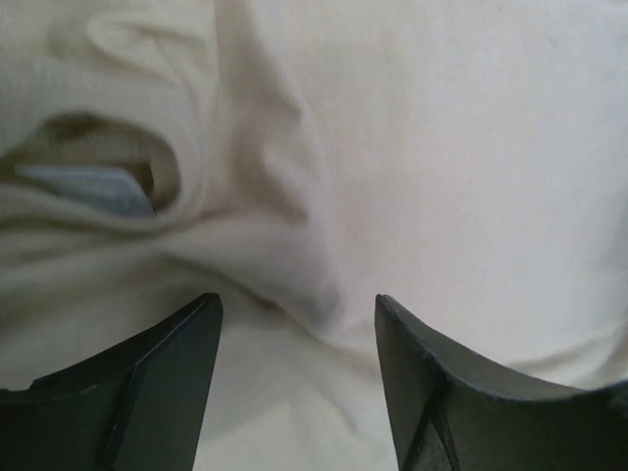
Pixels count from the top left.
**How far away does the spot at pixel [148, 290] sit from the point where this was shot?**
5.8 inches

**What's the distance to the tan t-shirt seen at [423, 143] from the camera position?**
7.2 inches

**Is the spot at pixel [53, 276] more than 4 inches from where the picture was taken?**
yes

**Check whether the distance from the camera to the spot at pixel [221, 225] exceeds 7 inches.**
no

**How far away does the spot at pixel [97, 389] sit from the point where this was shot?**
2.6 inches

